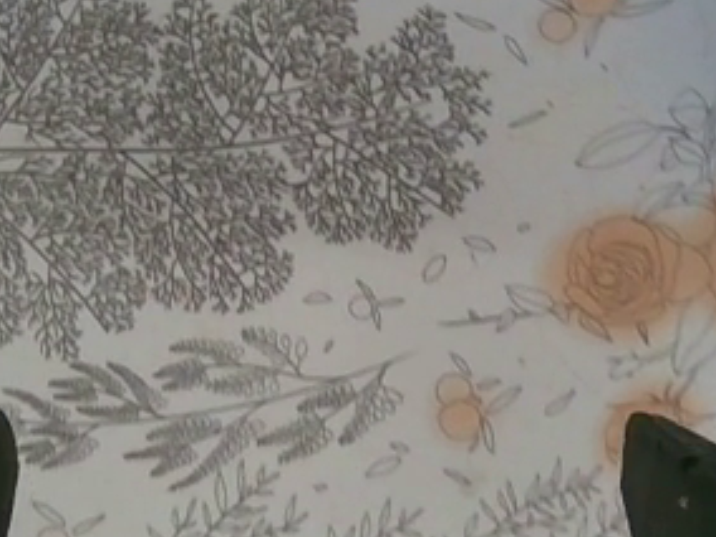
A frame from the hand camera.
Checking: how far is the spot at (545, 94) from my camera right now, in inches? Estimated at 9.6 inches.
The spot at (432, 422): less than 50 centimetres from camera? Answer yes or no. Yes
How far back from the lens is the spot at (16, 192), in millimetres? 245 millimetres from the camera.
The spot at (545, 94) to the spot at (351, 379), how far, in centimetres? It's about 8.4 centimetres.
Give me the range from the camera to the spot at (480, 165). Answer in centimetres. It's 24.4 centimetres away.
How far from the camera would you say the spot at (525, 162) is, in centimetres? Around 24.4 centimetres.
